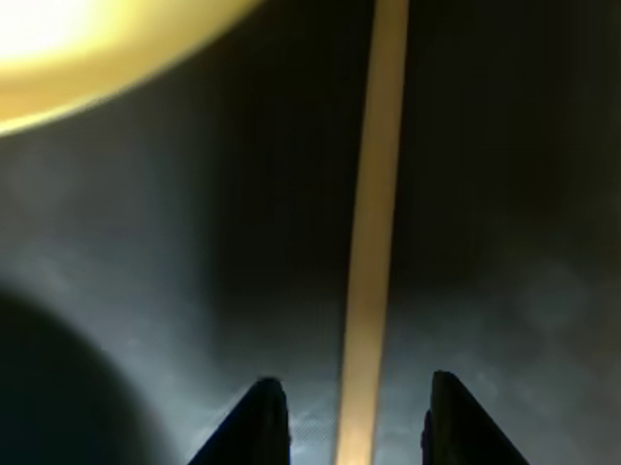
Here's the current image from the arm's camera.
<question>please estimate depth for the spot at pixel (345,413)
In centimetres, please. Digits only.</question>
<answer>12.8</answer>
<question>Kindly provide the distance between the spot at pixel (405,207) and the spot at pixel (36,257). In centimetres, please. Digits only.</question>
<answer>7.3</answer>
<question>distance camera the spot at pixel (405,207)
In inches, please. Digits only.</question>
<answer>4.8</answer>
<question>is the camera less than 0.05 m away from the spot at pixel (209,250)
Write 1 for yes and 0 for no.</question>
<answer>0</answer>
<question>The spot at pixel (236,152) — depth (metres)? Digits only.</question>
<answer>0.122</answer>
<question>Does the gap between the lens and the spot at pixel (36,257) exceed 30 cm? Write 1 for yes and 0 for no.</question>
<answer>0</answer>
